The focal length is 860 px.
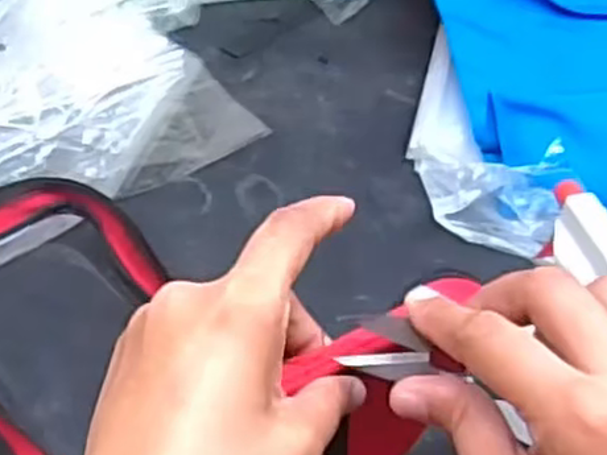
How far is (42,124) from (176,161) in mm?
122

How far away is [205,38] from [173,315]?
628 mm

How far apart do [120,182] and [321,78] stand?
235 millimetres

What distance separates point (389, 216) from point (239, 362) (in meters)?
0.46

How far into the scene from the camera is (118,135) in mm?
729

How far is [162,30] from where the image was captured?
2.773 ft

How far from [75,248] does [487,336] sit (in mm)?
445

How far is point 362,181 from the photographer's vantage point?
729mm

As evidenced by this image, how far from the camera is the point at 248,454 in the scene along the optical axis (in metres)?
0.25

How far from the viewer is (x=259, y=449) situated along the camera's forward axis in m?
0.25

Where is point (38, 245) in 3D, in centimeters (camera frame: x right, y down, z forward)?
(-19.9, 1.4, 63.5)

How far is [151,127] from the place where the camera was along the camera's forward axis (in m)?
0.74

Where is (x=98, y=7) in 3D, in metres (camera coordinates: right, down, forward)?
(-0.210, -0.225, 0.855)

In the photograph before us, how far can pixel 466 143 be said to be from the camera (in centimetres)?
74.5

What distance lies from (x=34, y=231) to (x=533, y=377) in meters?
0.47

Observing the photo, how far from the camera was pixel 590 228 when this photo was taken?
0.45 m

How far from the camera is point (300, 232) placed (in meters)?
0.28

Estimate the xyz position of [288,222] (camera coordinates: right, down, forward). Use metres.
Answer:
(-0.006, -0.002, 0.283)
